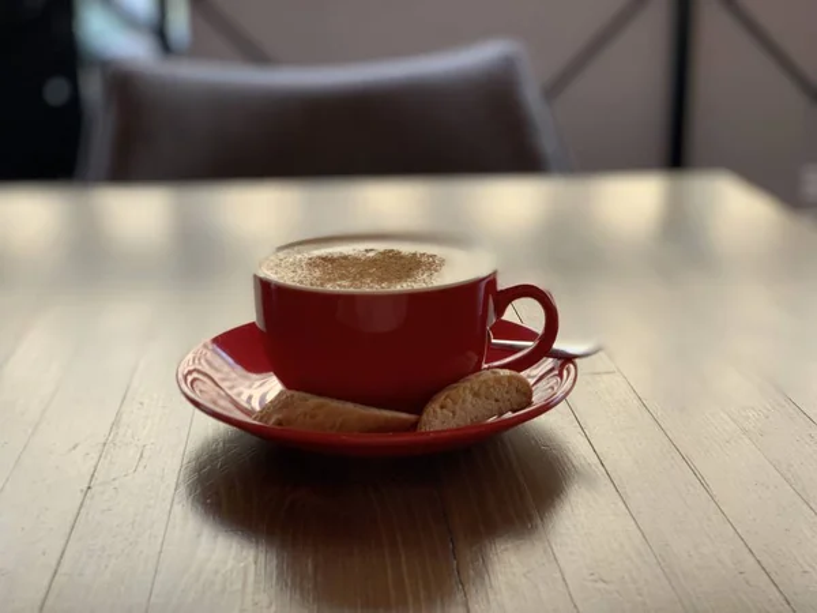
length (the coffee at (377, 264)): 0.095 m
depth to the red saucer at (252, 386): 0.722 m
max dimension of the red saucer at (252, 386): 0.158 m
